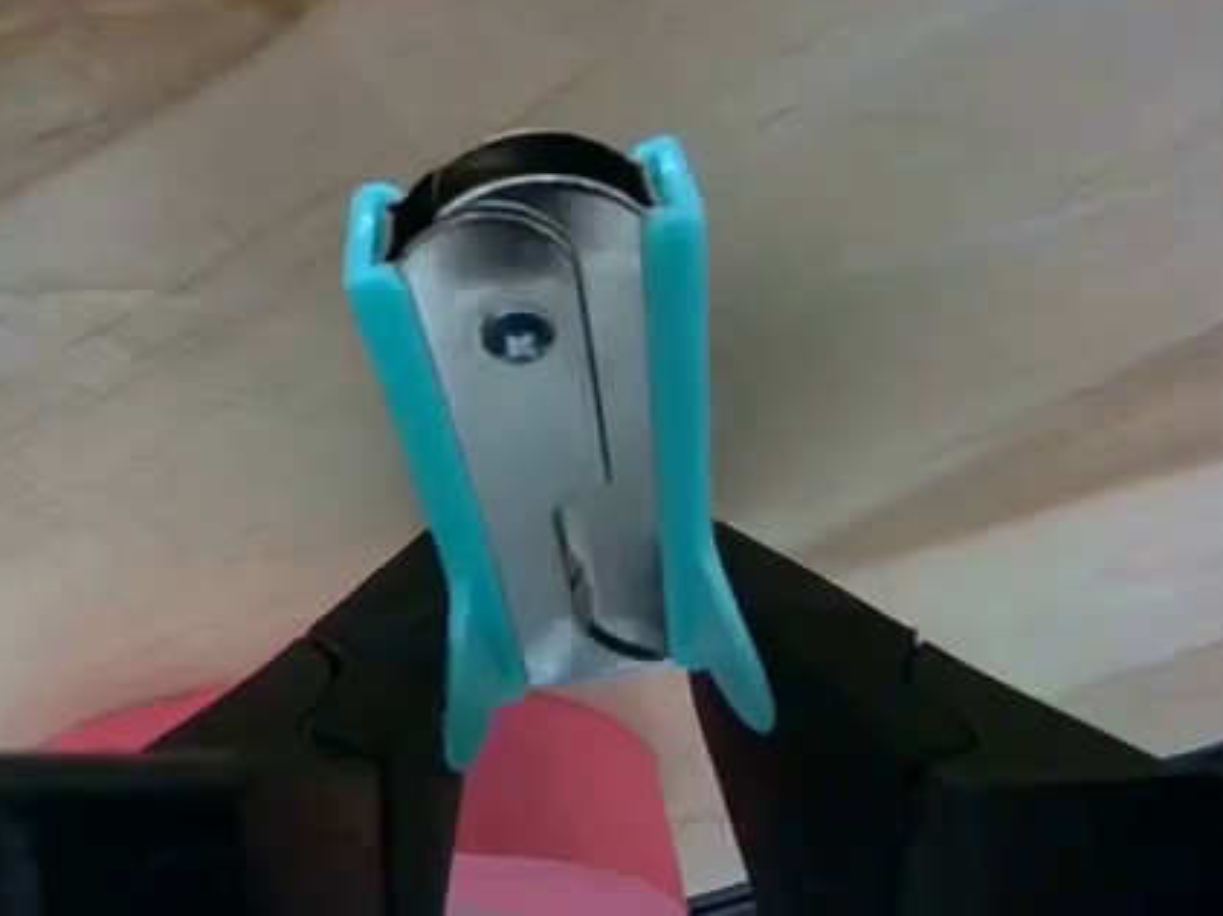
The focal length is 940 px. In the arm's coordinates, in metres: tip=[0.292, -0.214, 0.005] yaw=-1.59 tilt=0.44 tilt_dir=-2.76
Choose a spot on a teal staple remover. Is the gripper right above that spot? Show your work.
Teal staple remover: pixel (526, 268)
Going straight down, the gripper lands at: (564, 543)
Gap right in the image ≈ -0.009 m
Gap up in the image ≈ 0.049 m
Image right, in the arm's axes = (cos(yaw), sin(yaw)) = (cos(-1.59), sin(-1.59)) = (-0.019, -1.000)
Image up, in the arm's axes = (-sin(yaw), cos(yaw)) = (1.000, -0.019)
Move = gap right · image right + gap up · image up = -0.009 · (-0.019, -1.000) + 0.049 · (1.000, -0.019) = (0.049, 0.008) m
Goal = tip + move = (0.292, -0.214) + (0.049, 0.008) = (0.341, -0.206) m
Length of the move = √(0.049² + 0.008²) = 0.050 m
Lined up (within 0.02 m)? 0.050 ≥ 0.02, so no
